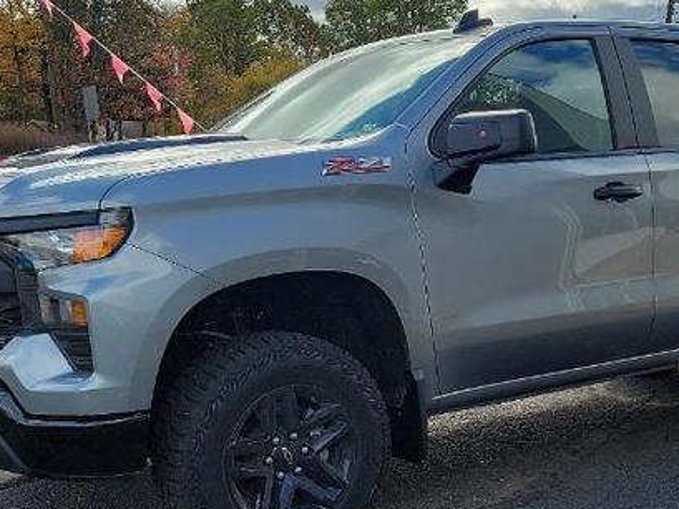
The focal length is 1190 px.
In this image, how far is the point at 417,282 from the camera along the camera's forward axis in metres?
4.27

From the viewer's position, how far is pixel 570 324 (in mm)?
4648

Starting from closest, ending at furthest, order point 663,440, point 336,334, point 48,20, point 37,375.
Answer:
1. point 37,375
2. point 336,334
3. point 663,440
4. point 48,20

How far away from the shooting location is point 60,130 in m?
44.9

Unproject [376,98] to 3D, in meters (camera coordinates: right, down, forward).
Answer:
(0.15, -0.61, 4.73)

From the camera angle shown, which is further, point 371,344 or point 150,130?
point 150,130

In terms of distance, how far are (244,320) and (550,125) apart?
1.46 metres

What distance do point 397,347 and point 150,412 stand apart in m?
0.97

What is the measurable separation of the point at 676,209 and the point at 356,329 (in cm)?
152

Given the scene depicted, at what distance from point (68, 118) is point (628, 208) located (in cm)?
4308

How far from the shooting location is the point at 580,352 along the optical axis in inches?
186

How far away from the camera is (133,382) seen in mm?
3762

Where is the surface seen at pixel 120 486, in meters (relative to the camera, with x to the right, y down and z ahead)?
(-0.93, 0.99, 5.14)

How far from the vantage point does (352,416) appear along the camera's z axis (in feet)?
13.3

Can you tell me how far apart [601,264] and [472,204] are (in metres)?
0.69

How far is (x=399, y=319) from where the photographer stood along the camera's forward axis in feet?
14.0

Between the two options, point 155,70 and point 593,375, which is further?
point 155,70

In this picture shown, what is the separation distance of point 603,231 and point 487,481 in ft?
3.93

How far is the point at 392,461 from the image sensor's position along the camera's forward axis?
5434 mm

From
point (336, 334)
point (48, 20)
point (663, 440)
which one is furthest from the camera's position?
point (48, 20)

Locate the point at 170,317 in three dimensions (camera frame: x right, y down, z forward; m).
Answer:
(-0.52, 0.20, 3.79)

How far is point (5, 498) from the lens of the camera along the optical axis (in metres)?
5.03

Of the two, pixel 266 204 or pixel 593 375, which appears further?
pixel 593 375
